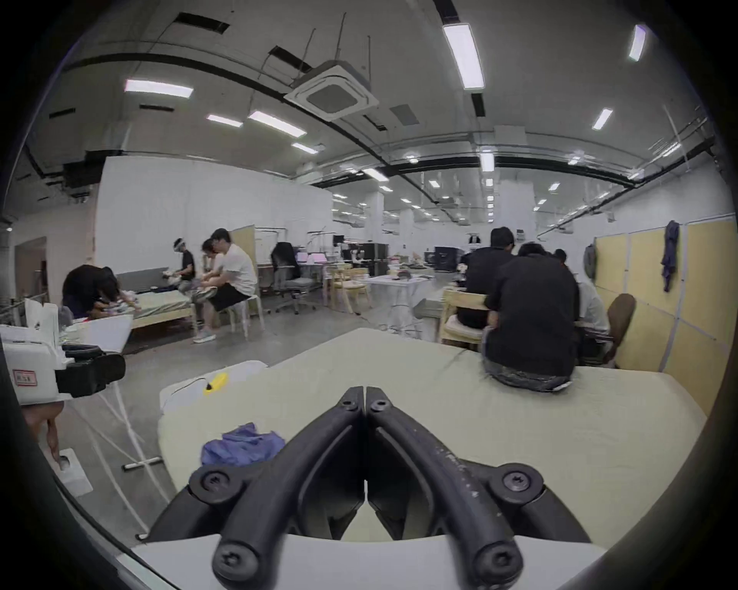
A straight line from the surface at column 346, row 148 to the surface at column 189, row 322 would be 7.20 m long.
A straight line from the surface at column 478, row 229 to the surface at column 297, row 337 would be 7.26 m long.
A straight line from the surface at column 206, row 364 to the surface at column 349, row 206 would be 7.33 m long.
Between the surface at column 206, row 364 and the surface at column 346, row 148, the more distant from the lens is the surface at column 346, row 148.
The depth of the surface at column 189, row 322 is 2.44 m.
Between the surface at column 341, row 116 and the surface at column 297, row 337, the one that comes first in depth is the surface at column 297, row 337.
